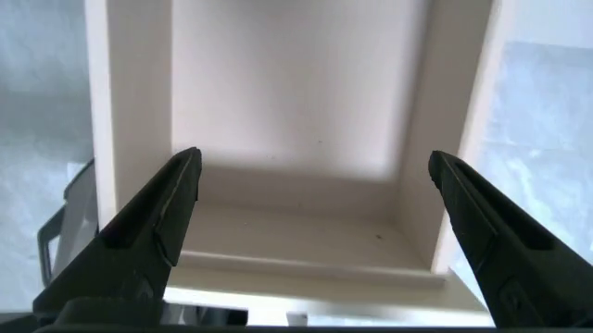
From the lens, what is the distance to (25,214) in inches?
32.77

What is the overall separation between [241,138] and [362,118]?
162mm

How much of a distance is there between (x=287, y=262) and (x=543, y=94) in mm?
731

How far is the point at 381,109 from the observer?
0.391 m

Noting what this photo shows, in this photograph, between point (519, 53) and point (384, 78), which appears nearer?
point (384, 78)

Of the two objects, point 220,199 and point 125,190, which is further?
point 220,199

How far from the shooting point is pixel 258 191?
0.432 m

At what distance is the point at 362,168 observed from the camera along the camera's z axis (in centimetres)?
41.7

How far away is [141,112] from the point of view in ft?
1.049

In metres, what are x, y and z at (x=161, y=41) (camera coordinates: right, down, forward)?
(-0.154, -0.141, 0.347)

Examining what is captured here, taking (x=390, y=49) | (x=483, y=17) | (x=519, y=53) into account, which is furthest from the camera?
(x=519, y=53)

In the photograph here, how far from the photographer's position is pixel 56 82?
2.353 feet

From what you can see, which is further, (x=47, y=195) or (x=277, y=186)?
(x=47, y=195)

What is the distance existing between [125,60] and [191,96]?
11.5cm

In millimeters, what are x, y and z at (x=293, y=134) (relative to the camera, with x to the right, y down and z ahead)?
(-4, -40, 406)

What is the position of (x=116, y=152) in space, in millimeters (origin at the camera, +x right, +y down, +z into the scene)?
(-165, -11, 278)

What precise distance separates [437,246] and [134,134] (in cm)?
33.2

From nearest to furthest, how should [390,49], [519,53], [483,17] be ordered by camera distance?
1. [483,17]
2. [390,49]
3. [519,53]

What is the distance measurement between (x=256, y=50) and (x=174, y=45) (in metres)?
0.100

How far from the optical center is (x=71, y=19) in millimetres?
679

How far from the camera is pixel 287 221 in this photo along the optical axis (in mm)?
410

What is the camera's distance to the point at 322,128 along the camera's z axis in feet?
1.316

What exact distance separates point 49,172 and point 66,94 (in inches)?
8.65
